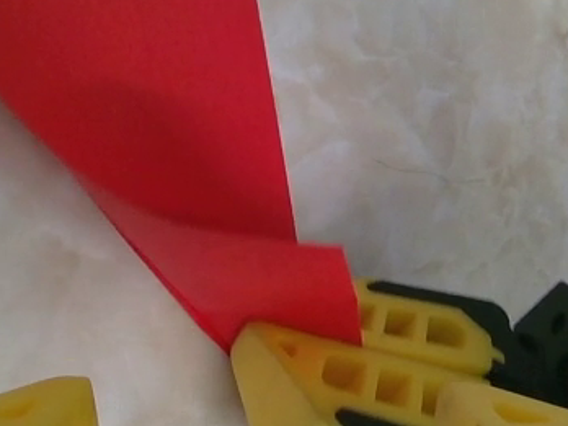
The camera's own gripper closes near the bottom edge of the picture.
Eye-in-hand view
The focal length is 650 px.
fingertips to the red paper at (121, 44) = 8 centimetres
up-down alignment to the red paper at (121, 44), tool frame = up by 4 centimetres
